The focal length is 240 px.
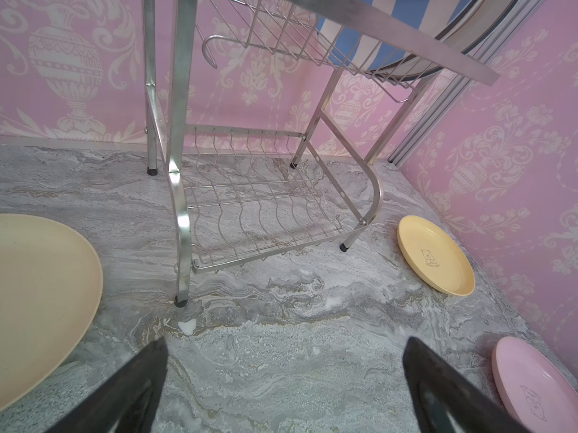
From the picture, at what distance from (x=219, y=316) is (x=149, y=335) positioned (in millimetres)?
82

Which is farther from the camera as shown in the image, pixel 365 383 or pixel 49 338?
pixel 365 383

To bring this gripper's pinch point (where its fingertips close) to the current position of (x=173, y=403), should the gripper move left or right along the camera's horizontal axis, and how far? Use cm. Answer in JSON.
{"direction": "left", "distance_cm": 11.9}

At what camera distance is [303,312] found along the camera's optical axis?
0.376m

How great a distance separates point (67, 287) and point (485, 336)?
707 millimetres

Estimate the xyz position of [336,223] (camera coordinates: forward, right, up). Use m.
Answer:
(0.536, 0.105, -0.014)

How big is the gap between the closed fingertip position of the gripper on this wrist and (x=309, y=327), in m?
0.292

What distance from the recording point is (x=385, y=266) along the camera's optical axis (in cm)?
51.6

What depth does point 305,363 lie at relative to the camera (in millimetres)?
332

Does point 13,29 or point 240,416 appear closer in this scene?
point 240,416

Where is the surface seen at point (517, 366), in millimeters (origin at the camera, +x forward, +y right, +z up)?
(475, 437, -268)

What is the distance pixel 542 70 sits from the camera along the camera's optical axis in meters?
0.578

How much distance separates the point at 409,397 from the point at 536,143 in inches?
25.16

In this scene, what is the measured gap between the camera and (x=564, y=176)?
564 mm

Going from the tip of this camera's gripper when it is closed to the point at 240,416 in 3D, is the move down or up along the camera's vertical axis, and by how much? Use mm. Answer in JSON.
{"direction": "down", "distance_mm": 157}

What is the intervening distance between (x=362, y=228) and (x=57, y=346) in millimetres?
413

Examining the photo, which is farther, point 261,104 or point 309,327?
point 261,104

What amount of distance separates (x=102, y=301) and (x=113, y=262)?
0.049 meters

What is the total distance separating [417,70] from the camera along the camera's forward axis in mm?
278

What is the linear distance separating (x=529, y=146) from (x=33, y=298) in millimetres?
970

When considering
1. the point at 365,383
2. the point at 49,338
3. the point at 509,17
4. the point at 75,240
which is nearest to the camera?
the point at 49,338

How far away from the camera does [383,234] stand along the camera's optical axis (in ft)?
1.906

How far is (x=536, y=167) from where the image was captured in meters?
0.600

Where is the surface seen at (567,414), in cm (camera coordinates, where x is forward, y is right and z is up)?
(44.9, 49.8, -33.1)

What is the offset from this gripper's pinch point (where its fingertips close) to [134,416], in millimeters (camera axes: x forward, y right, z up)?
(-17, -47, -11)

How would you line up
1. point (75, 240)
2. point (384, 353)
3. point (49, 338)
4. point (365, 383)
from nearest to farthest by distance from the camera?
point (49, 338) → point (75, 240) → point (365, 383) → point (384, 353)

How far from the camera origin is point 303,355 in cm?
33.7
